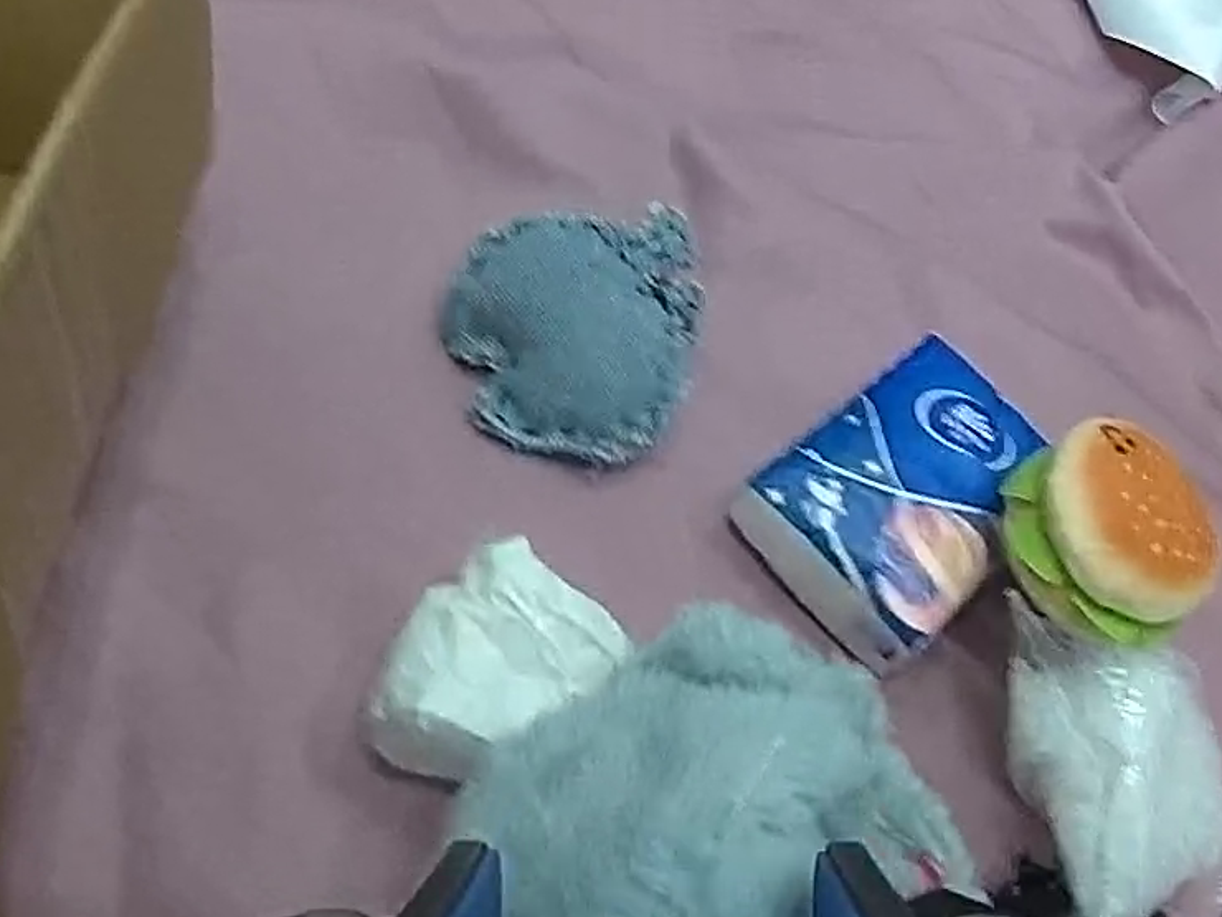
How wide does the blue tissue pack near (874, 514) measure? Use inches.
approx. 2 inches
